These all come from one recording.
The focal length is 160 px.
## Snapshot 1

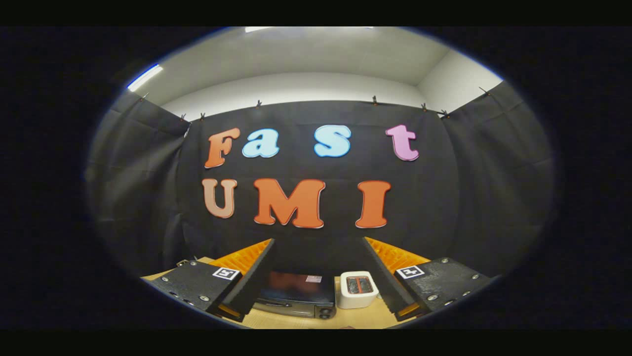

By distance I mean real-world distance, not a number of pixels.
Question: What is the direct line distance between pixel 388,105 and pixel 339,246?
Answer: About 854 mm, straight-line.

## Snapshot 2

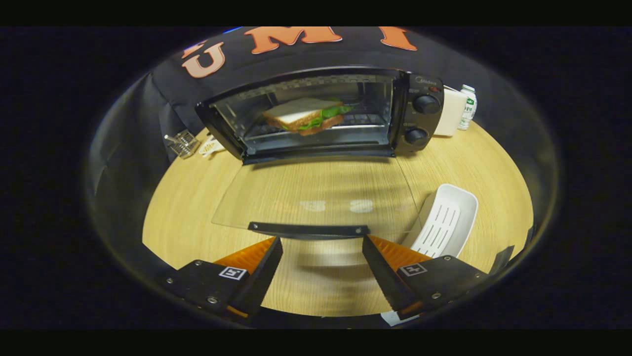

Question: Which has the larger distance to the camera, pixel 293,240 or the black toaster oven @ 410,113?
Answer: Farther: pixel 293,240

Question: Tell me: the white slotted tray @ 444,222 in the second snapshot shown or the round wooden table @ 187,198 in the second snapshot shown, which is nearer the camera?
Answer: Pretty sure it's the white slotted tray.

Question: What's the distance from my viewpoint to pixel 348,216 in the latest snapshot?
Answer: Pixel 348,216 in the latest snapshot sits about 217 mm away.

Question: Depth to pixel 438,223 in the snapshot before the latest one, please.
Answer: The depth is 657 mm.

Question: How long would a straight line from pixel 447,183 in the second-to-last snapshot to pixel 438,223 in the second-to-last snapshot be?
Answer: 247 mm

